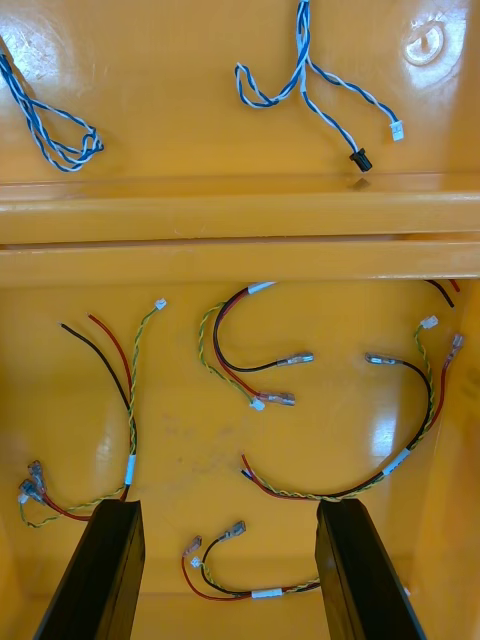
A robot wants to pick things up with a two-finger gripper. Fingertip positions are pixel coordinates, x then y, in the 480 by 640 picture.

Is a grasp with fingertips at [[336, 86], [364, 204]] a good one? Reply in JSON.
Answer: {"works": false, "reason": "blocked"}

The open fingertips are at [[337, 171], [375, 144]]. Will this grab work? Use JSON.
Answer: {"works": true}

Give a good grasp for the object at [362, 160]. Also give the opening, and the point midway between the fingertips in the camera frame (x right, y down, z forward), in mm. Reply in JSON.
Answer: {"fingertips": [[314, 179], [394, 126]], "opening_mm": 43, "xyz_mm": [59, -80, 189]}

